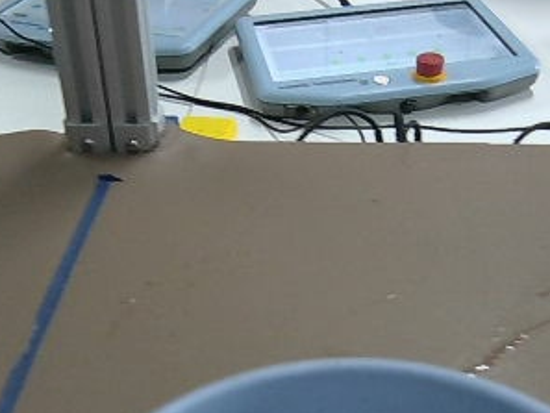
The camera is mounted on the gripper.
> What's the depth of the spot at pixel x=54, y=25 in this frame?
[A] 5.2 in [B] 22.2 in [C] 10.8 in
B
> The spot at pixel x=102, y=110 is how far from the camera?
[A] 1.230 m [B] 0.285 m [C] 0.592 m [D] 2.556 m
C
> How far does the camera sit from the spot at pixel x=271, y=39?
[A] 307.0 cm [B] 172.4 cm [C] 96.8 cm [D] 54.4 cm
C
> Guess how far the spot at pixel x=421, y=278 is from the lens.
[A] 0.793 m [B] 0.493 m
B
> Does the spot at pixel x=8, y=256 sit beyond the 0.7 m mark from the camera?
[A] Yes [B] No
B
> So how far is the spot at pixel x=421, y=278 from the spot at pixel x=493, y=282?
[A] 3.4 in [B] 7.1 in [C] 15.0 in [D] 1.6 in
D
